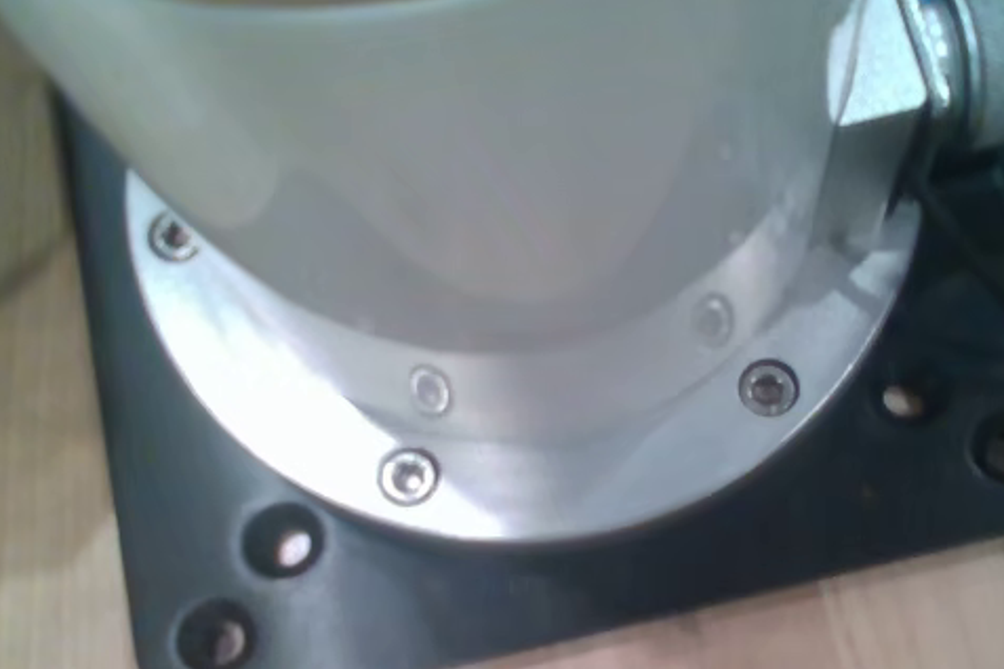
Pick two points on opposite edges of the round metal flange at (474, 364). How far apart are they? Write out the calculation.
Actual size: about 10.1 cm
Edge pixels: (169, 353), (846, 379)
Size in the image = sqrt((846 - 169)^2 + (379 - 353)^2) = 677 px
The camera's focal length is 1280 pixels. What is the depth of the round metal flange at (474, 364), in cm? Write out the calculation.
Distance = focal length * actual size / size in the image = 1280 * 10.1 / 677 = 19.1 cm
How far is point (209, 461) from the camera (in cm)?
20.0
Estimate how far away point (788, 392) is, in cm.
18.7
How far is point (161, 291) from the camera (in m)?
0.195
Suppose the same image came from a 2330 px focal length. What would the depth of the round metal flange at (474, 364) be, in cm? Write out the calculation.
Distance = focal length * actual size / size in the image = 2330 * 10.1 / 677 = 34.8 cm
